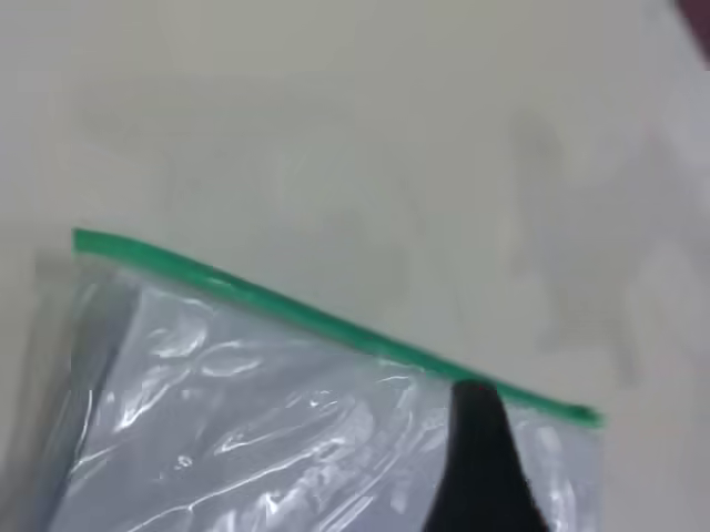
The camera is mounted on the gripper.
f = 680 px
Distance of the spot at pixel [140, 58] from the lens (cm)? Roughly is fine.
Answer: Approximately 30 cm.
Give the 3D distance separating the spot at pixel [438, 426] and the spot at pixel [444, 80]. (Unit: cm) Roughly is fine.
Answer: Roughly 21 cm in a straight line.
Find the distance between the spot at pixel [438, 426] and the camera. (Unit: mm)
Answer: The depth is 355 mm.
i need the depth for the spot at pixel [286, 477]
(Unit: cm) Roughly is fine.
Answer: The spot at pixel [286, 477] sits about 29 cm away.
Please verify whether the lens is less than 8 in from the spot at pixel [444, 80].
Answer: no
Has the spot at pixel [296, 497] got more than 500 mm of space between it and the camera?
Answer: no
